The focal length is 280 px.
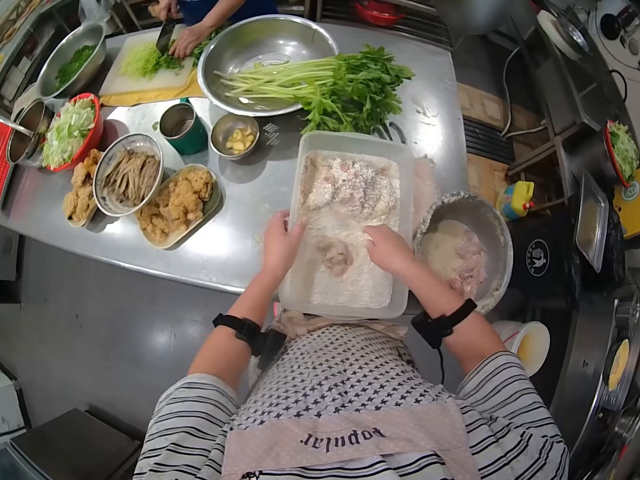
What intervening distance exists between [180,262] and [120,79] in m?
0.646

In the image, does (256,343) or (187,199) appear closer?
(256,343)

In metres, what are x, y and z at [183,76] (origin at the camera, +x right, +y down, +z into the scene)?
(-0.391, -0.466, 0.626)

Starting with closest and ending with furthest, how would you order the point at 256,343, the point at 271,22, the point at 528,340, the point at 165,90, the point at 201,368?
the point at 201,368
the point at 256,343
the point at 271,22
the point at 165,90
the point at 528,340

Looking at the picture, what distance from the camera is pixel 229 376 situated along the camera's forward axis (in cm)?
35.0

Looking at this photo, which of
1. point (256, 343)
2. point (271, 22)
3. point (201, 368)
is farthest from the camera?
point (271, 22)

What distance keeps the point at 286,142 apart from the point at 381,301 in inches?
16.96

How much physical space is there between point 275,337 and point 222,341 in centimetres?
9.0

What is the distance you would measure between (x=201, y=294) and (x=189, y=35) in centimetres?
116.1

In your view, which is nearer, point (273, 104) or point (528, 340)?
point (273, 104)

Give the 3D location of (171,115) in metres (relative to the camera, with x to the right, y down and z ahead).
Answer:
(-0.339, -0.280, 0.523)

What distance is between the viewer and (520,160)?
4.520ft

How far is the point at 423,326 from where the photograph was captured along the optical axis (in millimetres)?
447

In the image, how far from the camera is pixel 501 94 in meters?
1.543

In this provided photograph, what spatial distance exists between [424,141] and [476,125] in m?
1.283

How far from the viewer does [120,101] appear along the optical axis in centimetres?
62.2

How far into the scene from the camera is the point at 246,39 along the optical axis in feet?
1.875

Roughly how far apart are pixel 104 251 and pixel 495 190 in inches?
79.00

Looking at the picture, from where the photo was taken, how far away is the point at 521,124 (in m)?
1.639

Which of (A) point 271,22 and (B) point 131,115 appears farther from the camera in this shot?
(B) point 131,115

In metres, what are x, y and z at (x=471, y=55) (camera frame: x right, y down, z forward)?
(1.102, -1.288, 1.431)

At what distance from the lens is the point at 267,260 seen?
476 mm

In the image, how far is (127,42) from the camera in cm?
60.5
